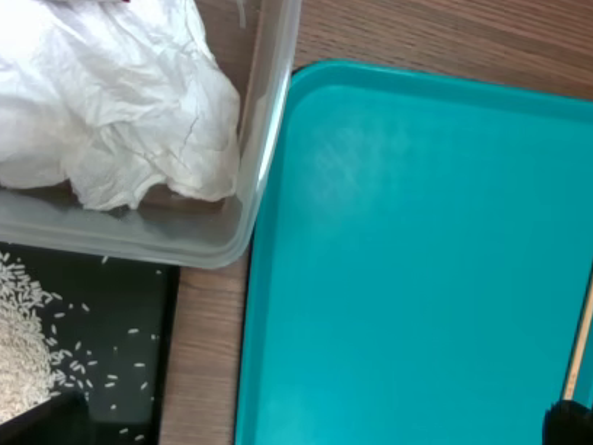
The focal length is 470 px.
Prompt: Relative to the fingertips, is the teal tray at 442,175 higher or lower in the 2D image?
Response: Higher

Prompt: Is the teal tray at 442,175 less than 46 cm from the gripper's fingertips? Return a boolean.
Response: True

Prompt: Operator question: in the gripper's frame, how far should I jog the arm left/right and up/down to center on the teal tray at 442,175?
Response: Right: 9.1 cm, down: 3.1 cm

